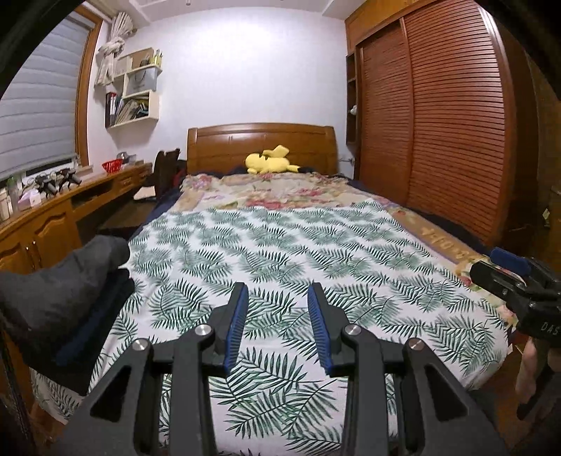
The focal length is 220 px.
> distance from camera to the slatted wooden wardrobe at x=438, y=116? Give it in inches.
30.6 inches.
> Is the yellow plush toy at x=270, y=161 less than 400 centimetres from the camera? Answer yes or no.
Yes.
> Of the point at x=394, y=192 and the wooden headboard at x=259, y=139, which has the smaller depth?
The point at x=394, y=192.
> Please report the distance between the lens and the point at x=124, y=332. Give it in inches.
13.0 inches.
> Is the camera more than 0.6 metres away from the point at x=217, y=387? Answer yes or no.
No.
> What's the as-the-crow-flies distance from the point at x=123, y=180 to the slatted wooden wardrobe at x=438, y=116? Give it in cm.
218.8 centimetres.
